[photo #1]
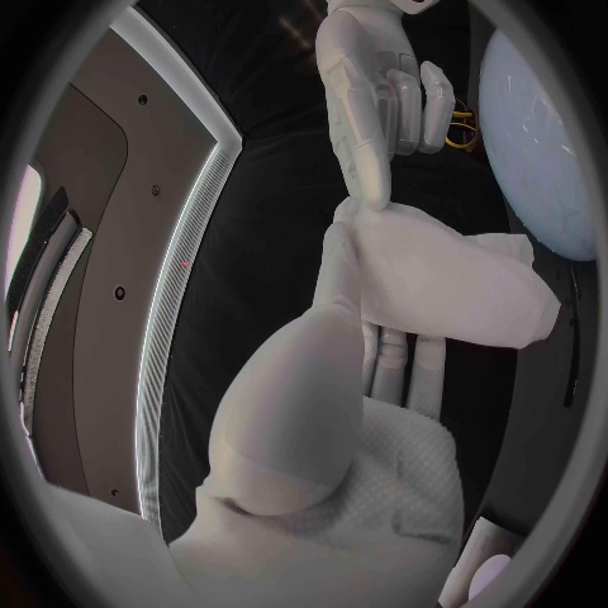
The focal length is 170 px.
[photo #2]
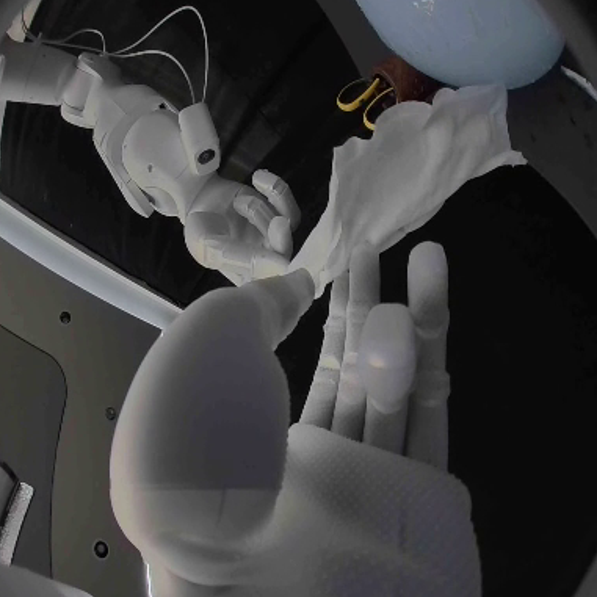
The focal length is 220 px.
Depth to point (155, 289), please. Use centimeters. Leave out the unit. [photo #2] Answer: 158.7
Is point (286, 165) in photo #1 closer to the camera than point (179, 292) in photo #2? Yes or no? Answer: yes
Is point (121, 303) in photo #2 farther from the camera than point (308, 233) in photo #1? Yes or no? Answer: yes
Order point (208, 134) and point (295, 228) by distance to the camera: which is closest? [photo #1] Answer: point (295, 228)
